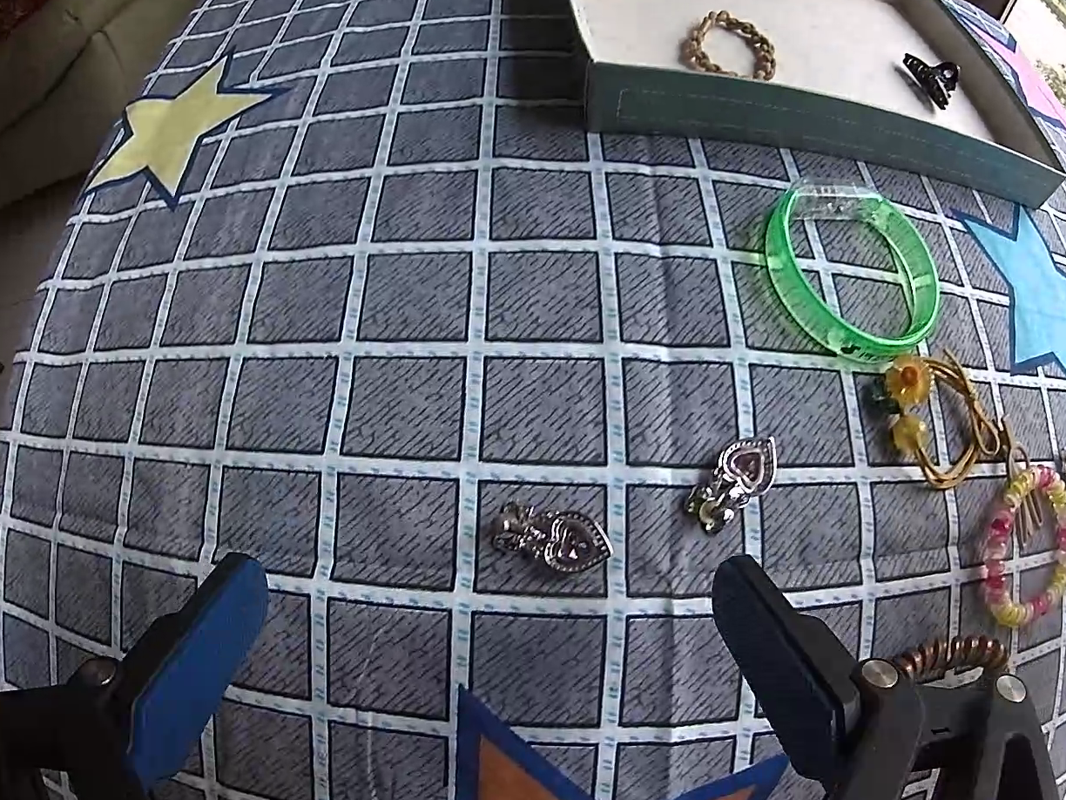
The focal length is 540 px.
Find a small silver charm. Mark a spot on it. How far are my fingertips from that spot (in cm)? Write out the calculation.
Where the fingertips would meet: pixel (487, 543), depth ≈ 13.1 cm
Small silver charm: pixel (568, 540), depth ≈ 14.8 cm
Ahead = object depth − fingertip depth = 14.8 − 13.1 = 1.7 cm
Right of the fingertips ≈ 2.3 cm
Down from the fingertips ≈ 0.4 cm
Distance = √(ahead² + right² + down²) = √(1.7² + 2.3² + 0.4²) = 2.9 cm
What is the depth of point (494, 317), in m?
0.17
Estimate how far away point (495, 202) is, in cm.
18.9
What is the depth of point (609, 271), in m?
0.18
